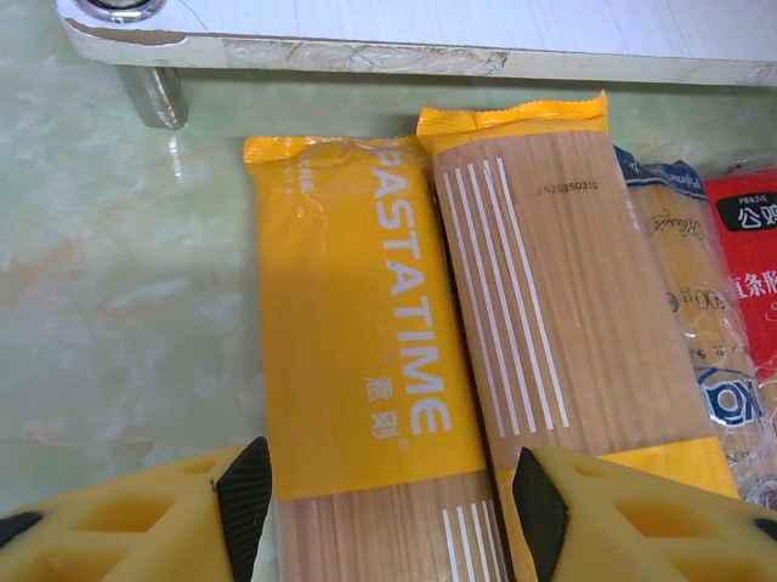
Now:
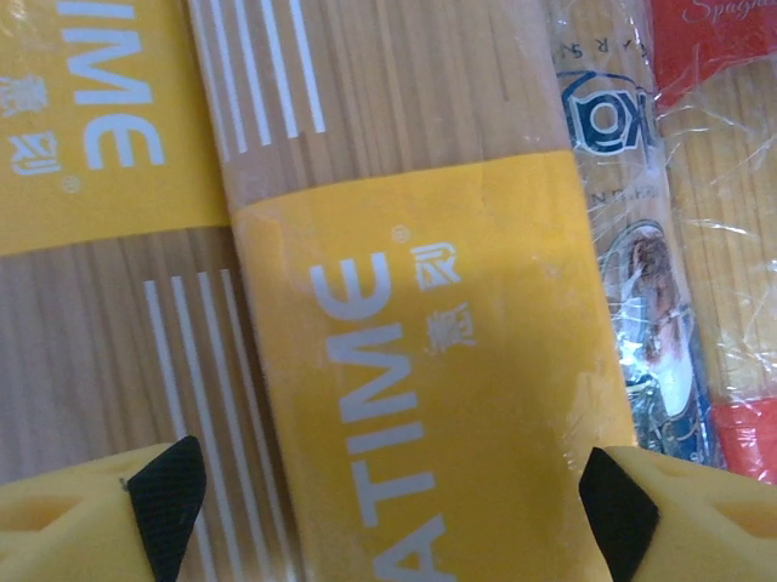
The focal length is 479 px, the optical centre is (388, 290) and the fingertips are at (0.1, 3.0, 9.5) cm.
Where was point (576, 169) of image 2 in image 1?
[720, 446]
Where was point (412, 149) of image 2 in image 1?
[618, 438]
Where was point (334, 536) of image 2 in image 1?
out of view
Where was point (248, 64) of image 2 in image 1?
[521, 385]
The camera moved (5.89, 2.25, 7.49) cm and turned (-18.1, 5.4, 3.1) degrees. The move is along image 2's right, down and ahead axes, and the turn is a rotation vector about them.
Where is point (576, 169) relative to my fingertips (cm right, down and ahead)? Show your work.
In image 1: (720, 446)
Lens distortion: small
Corrected for the turn = (720, 446) rotated by (18.1, -5.4, -3.1) degrees = (648, 270)
Shift in y = 270 - 169 = 101 px
Pixels from centre = 270 - 290 = -20 px
Depth = (focal length * move down - pixels from centre * move ahead) / shift = (479 * 2.25 - (-20) * 7.49) / 101 = (1077.75 - (-149.8)) / 101 = 1227.55 / 101 = 12.2 cm
Right of the camera = (x - centre x) * depth / focal length = (576 - 388) * 12.2 / 479 = 4.8 cm
Down from the camera = (y - centre y) * depth / focal length = (169 - 290) * 12.2 / 479 = -3.1 cm
Offset = (right, down, depth) - fingertips = (4.8, -3.1, 12.2) - (0.1, 3.0, 9.5) = (4.7, -6.1, 2.7) cm
Would closing now pinch that exact spot? no
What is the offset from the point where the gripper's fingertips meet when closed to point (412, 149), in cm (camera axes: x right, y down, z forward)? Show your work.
In image 1: (618, 438)
Lens distortion: small
Corrected for the turn = (618, 438) rotated by (18.1, -5.4, -3.1) degrees = (560, 269)
Shift in x = 560 - 412 = 148 px
Pixels from centre = 560 - 388 = 172 px
Depth = (focal length * move right - pixels from centre * move ahead) / shift = (479 * 5.89 - 172 * 7.49) / 148 = (2821.31 - 1288.28) / 148 = 1533.03 / 148 = 10.4 cm
Right of the camera = (x - centre x) * depth / focal length = (412 - 388) * 10.4 / 479 = 0.5 cm
Down from the camera = (y - centre y) * depth / focal length = (149 - 290) * 10.4 / 479 = -3.1 cm
Offset = (right, down, depth) - fingertips = (0.5, -3.1, 10.4) - (0.1, 3.0, 9.5) = (0.4, -6.1, 0.9) cm
Would closing now pinch that exact spot? no
